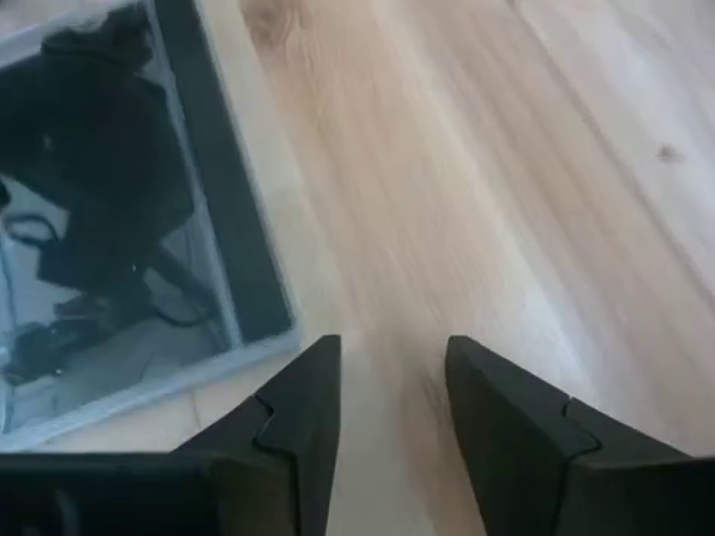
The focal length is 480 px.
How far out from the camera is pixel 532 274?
0.373ft

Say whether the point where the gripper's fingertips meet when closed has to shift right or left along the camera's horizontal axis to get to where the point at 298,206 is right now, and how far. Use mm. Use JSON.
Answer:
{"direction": "left", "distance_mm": 24}

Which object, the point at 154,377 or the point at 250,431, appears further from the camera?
the point at 154,377

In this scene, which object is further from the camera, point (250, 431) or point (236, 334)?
point (236, 334)

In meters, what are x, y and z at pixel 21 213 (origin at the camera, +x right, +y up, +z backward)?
(-0.093, 0.015, -0.132)

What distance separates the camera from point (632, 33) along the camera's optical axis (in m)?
0.131

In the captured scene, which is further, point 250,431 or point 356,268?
point 356,268

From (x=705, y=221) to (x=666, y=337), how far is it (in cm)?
3.0

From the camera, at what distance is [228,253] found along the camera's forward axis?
0.399 ft

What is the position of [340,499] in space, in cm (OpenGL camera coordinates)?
(-0.4, -4.9, -10.3)

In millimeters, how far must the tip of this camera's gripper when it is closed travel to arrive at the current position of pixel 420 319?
10

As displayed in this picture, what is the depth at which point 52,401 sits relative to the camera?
0.379ft

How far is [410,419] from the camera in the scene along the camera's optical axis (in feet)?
0.347

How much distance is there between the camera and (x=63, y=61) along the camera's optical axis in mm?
147

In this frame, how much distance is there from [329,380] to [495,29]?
110 millimetres

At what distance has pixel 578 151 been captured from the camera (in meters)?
0.122

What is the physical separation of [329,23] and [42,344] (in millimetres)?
118

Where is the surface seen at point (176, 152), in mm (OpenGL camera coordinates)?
(-50, 32, -133)

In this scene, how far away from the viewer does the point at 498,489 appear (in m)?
0.078

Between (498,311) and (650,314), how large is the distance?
3.3 cm

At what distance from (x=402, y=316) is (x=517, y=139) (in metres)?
0.055

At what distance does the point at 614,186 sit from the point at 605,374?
1.80 inches

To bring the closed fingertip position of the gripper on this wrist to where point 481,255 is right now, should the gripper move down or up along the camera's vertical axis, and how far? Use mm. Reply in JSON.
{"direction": "up", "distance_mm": 22}

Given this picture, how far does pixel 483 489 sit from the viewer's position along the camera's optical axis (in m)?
0.084

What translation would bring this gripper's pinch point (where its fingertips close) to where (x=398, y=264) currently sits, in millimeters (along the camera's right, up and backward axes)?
(1, 20, -7)
